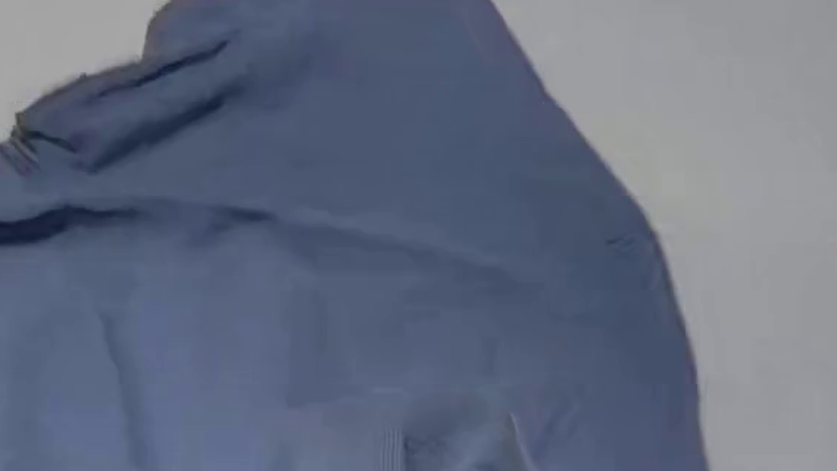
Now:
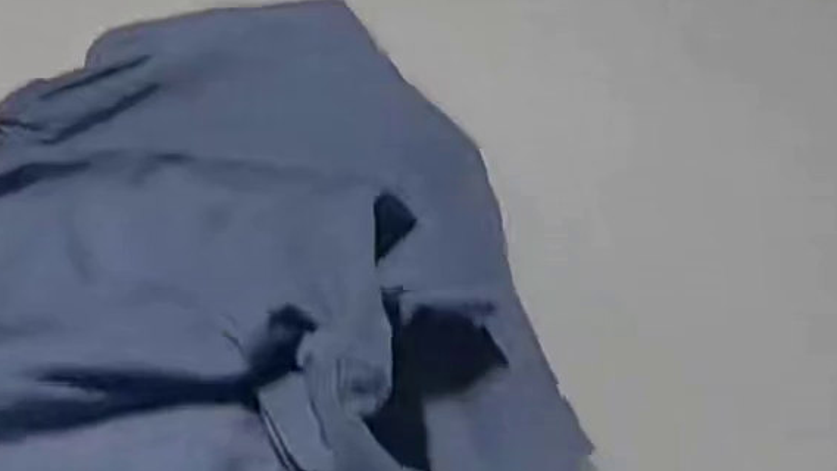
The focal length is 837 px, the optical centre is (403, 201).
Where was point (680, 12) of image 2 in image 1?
out of view
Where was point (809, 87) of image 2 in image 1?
out of view
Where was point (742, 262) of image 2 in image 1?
out of view
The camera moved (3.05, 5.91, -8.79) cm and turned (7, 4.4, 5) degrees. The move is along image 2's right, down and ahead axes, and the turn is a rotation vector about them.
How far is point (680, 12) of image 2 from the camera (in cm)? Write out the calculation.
Match in image 1: out of view, so can't triangulate
Estimated depth ≈ 52.5 cm
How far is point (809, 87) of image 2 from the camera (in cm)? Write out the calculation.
Match in image 1: out of view, so can't triangulate
Estimated depth ≈ 43.3 cm
